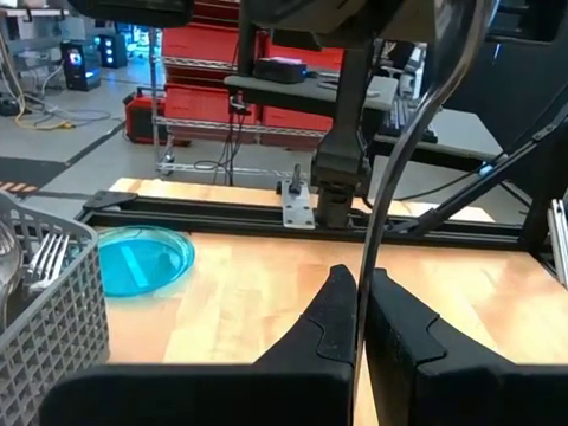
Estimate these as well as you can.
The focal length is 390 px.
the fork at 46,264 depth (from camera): 27.6 cm.
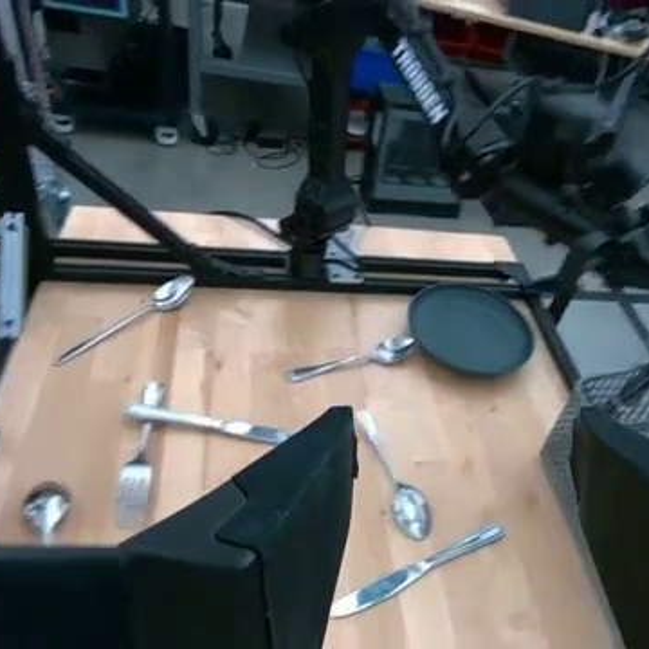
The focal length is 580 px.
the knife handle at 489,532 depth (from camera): 64.2 cm.
